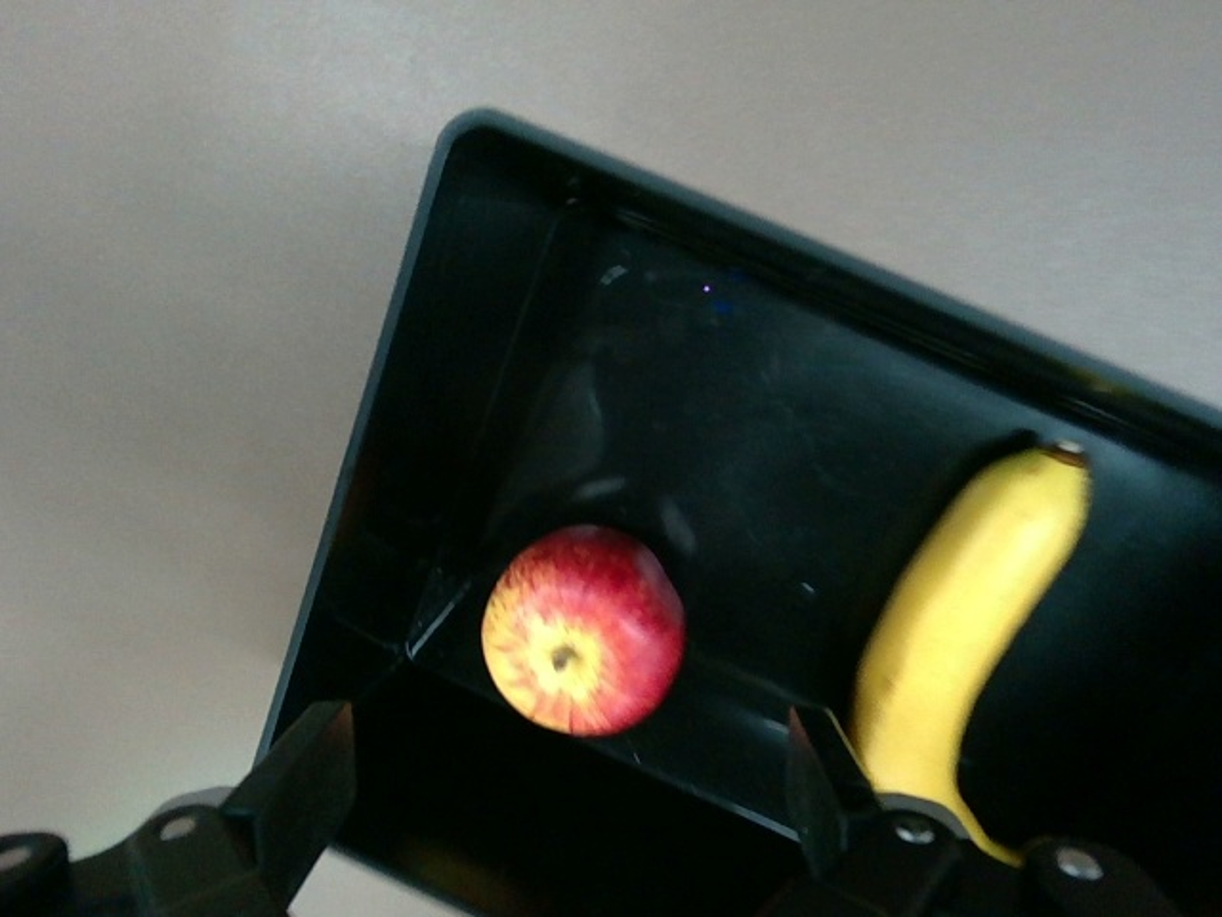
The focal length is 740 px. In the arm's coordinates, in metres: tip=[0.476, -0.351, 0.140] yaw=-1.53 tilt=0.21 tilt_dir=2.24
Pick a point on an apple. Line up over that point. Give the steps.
Apple: pixel (583, 631)
Where the gripper would land: (634, 586)
Offset right in the image ≈ -0.017 m
Offset up in the image ≈ -0.012 m
Image right, in the arm's axes = (cos(yaw), sin(yaw)) = (cos(-1.53), sin(-1.53)) = (0.041, -0.999)
Image up, in the arm's axes = (-sin(yaw), cos(yaw)) = (0.999, 0.041)
Move = offset right * image right + offset up * image up = -0.017 * (0.041, -0.999) + (-0.012) * (0.999, 0.041) = (-0.013, 0.016) m
Target = tip + move = (0.476, -0.351) + (-0.013, 0.016) = (0.463, -0.335) m
Length of the move = sqrt((-0.013)^2 + 0.016^2) = 0.021 m
Lined up already (within 0.02 m)? 0.021 >= 0.02, so no
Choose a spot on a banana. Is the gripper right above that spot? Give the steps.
Banana: pixel (1003, 539)
Where the gripper would land: (634, 586)
Offset right in the image ≈ 0.124 m
Offset up in the image ≈ 0.016 m
Image right, in the arm's axes = (cos(yaw), sin(yaw)) = (cos(-1.53), sin(-1.53)) = (0.041, -0.999)
Image up, in the arm's axes = (-sin(yaw), cos(yaw)) = (0.999, 0.041)
Move = offset right * image right + offset up * image up = 0.124 * (0.041, -0.999) + 0.016 * (0.999, 0.041) = (0.021, -0.123) m
Target = tip + move = (0.476, -0.351) + (0.021, -0.123) = (0.497, -0.474) m
Length of the move = sqrt(0.021^2 + (-0.123)^2) = 0.125 m
Lined up (within 0.02 m)? 0.125 >= 0.02, so no
